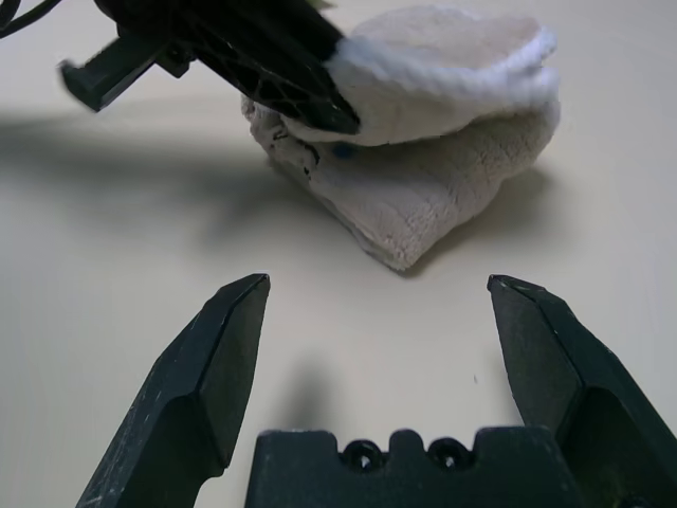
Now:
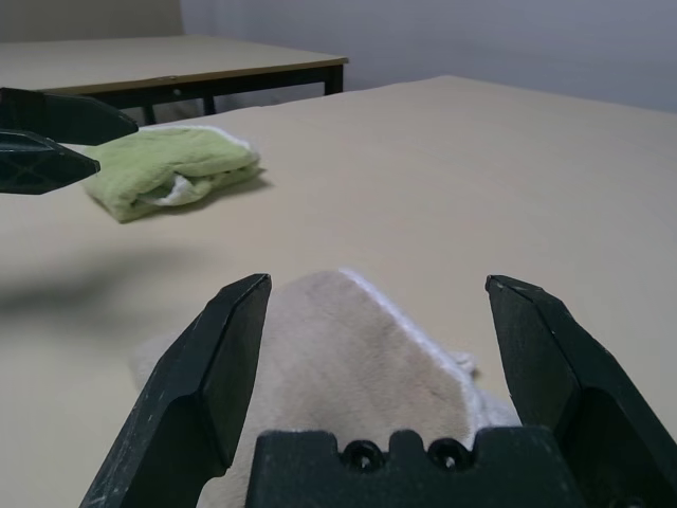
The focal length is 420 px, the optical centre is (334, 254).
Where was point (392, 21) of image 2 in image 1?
out of view
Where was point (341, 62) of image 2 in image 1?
out of view
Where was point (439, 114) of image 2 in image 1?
out of view
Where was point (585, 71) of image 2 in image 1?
out of view
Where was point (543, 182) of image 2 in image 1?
out of view
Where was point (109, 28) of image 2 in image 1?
out of view
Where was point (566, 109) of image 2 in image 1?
out of view
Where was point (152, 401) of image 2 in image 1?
on the gripper
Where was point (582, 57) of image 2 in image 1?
out of view
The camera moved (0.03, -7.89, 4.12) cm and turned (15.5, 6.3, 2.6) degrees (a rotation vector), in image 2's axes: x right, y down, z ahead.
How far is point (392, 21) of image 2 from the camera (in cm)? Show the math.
Match in image 1: out of view, so can't triangulate
Depth by eye ≈ 148.2 cm
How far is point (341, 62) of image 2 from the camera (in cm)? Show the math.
Match in image 1: out of view, so can't triangulate
Depth by eye ≈ 146.6 cm
